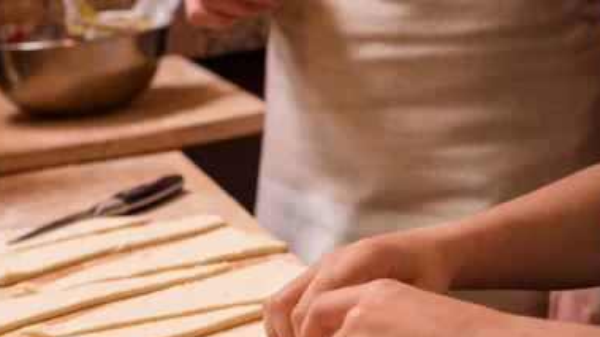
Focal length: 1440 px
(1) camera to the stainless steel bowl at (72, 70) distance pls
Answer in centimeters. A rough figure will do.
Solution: 141 centimetres
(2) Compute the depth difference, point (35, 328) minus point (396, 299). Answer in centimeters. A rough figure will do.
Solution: 19 centimetres
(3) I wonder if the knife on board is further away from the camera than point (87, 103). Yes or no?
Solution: no
